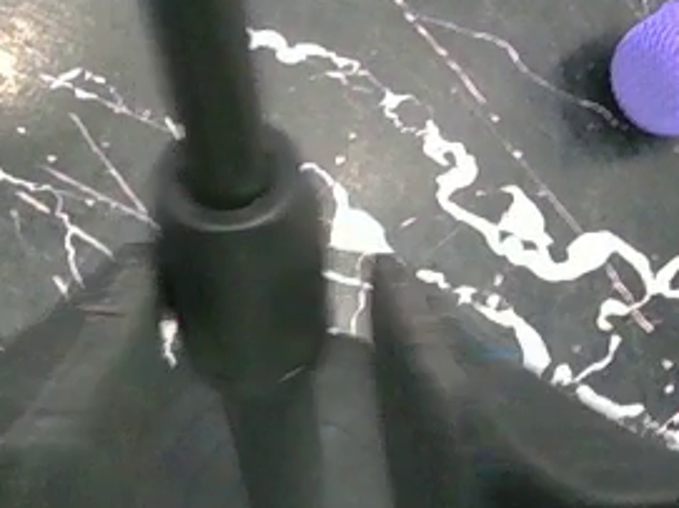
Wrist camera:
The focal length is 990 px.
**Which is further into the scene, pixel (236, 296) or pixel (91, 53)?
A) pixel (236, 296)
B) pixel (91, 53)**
B) pixel (91, 53)

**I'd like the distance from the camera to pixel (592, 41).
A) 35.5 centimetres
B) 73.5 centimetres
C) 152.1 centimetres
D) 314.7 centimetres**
A) 35.5 centimetres

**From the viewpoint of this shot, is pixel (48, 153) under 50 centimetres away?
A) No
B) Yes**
B) Yes

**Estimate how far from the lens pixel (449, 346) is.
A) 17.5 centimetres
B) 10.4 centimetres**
B) 10.4 centimetres

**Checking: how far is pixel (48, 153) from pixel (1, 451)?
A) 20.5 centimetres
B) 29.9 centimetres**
A) 20.5 centimetres

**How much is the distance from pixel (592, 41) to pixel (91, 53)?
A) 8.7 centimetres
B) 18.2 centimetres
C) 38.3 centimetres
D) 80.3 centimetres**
B) 18.2 centimetres

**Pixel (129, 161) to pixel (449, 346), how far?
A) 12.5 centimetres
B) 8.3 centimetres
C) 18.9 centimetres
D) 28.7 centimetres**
C) 18.9 centimetres

